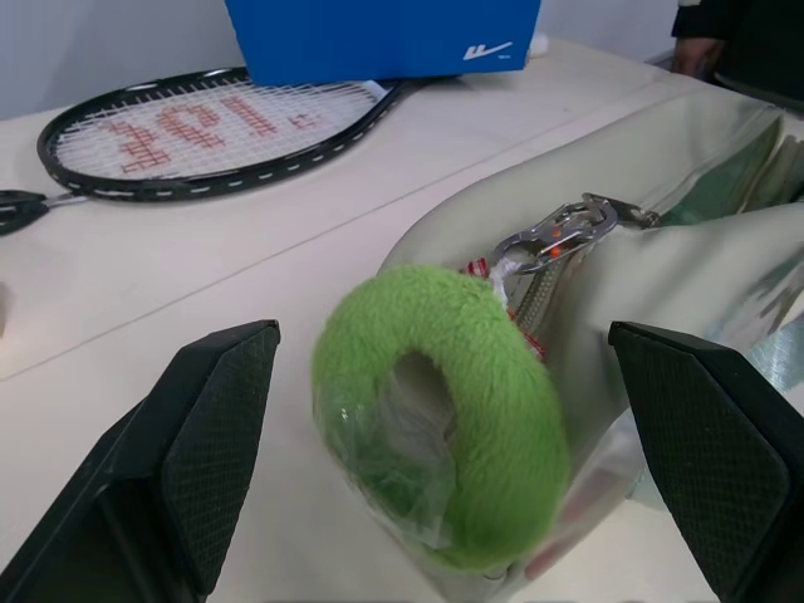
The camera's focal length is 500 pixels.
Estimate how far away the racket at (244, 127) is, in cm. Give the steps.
Actual size ≈ 35.4 cm
Edge pixels: (42, 164), (400, 99)
Apparent size = sqrt((400 - 42)^2 + (164 - 99)^2) = 364 px
Distance = focal length * actual size / apparent size = 500 * 35.4 / 364 = 48.6 cm
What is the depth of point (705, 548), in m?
0.071
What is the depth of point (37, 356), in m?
0.299
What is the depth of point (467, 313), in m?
0.094
